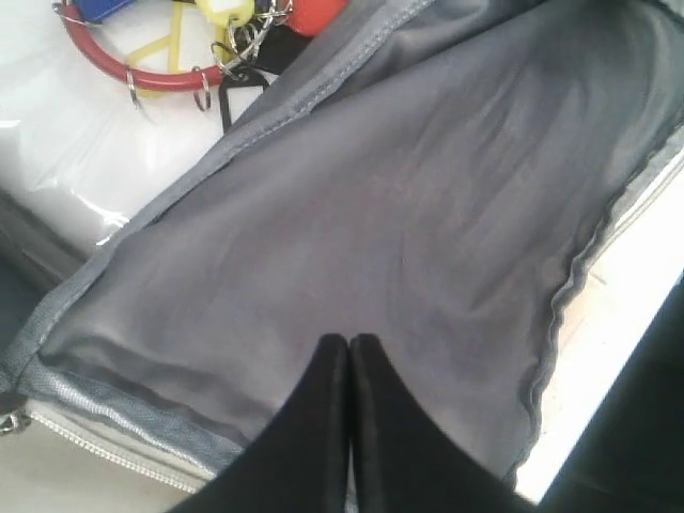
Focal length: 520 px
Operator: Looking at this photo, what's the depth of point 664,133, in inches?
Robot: I'd say 12.5 in.
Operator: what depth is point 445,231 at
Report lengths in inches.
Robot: That's 11.6 in.
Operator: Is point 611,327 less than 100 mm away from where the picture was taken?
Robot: No
